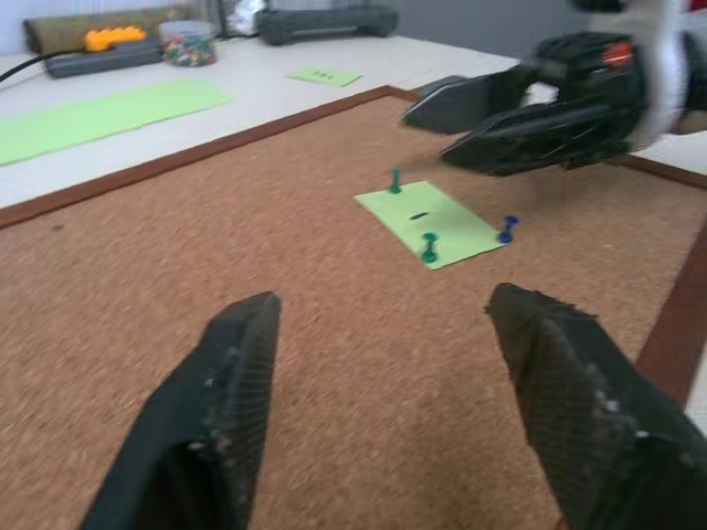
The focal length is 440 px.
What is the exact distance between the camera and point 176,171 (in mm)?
269

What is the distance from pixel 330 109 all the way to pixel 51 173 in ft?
0.687

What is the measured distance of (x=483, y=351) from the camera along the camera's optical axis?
0.162m

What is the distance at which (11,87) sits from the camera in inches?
17.15

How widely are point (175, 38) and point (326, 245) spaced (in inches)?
17.10

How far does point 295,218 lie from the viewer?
0.757 ft

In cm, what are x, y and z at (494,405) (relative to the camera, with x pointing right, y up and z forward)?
(4.6, -4.6, 14.4)

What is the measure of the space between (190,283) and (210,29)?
45.6 cm

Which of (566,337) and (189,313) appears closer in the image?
(566,337)

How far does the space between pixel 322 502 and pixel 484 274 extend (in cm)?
12.2

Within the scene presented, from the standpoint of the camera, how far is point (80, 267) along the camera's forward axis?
193 mm

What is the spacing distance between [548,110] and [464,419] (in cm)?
13.9

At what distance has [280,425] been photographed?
0.136 meters

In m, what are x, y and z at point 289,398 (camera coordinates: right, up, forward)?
(-0.021, -0.043, 0.144)

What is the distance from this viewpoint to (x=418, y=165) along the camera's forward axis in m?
0.285

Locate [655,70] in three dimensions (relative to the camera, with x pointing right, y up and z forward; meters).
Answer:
(0.131, 0.086, 0.186)

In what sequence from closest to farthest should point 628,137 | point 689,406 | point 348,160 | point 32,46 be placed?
1. point 689,406
2. point 628,137
3. point 348,160
4. point 32,46

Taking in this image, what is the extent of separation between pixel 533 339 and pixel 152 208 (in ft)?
0.696

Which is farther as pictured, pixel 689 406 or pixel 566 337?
pixel 689 406

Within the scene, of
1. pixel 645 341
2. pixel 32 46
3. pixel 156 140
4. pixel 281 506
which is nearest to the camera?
pixel 281 506

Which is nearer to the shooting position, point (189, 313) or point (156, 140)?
point (189, 313)

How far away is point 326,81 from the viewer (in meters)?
0.485

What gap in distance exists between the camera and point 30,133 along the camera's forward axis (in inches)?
13.40
